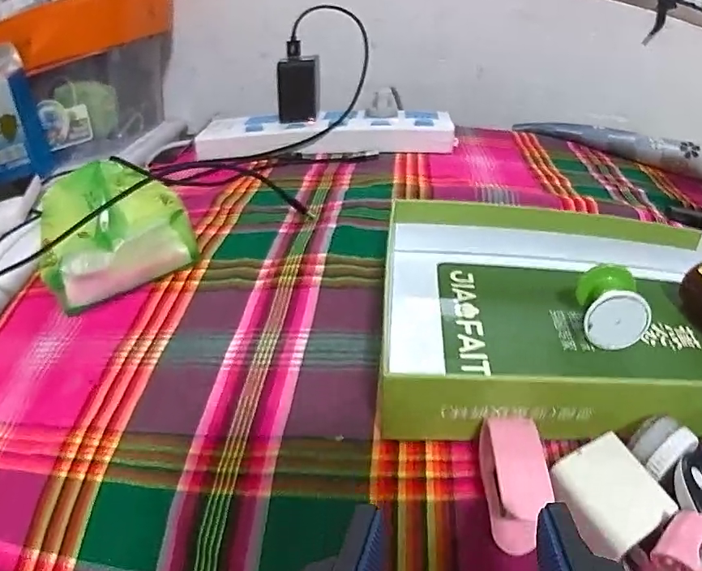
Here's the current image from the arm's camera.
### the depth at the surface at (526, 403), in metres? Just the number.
0.166

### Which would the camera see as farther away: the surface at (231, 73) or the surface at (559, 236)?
surface at (231, 73)

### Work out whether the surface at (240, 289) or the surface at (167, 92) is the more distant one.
surface at (167, 92)

